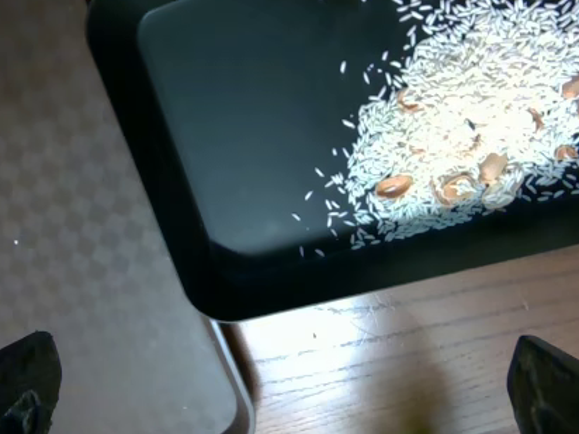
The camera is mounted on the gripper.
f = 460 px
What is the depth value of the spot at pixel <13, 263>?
30 centimetres.
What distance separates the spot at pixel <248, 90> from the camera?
26 centimetres.
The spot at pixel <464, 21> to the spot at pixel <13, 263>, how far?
31 centimetres.
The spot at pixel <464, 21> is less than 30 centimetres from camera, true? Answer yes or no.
Yes.
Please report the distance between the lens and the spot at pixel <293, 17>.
24 centimetres.
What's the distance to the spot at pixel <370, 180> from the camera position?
27 centimetres.
